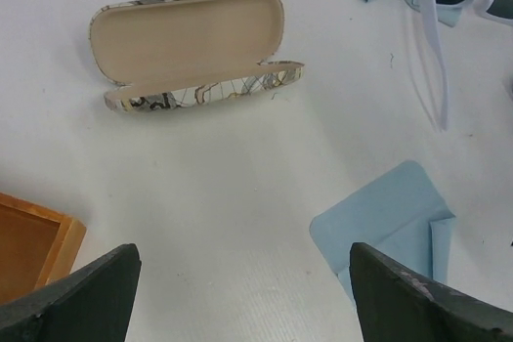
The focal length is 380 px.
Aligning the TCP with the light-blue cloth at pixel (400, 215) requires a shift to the right.
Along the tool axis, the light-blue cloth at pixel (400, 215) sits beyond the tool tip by 13 cm.
